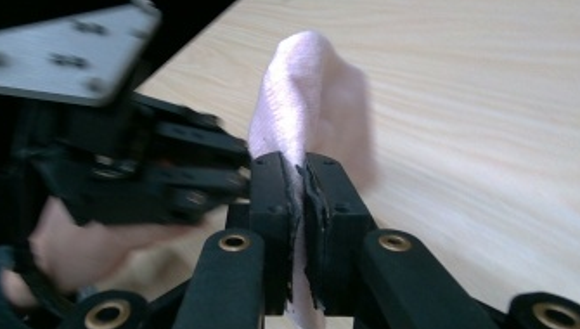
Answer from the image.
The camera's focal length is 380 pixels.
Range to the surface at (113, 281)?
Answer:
roughly 0.29 m
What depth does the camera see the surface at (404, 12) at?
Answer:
roughly 0.36 m
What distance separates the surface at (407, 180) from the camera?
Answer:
roughly 0.25 m
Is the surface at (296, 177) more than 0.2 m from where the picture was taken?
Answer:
no
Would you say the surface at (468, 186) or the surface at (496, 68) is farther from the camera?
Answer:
the surface at (496, 68)
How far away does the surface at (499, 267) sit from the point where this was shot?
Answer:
roughly 0.19 m
